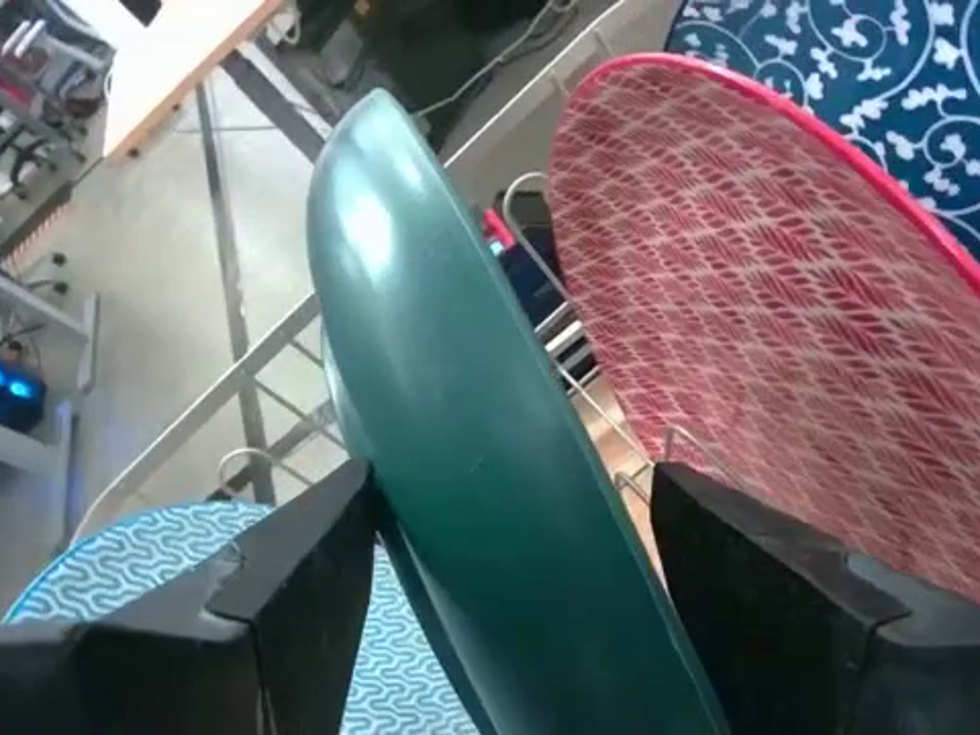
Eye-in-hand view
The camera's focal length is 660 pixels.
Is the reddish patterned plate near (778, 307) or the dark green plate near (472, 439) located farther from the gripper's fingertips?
the reddish patterned plate
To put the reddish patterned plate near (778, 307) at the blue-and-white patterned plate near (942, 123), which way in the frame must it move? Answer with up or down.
up
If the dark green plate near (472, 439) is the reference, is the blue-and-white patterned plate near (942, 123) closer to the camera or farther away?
farther
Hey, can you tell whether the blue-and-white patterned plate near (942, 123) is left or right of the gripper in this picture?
right
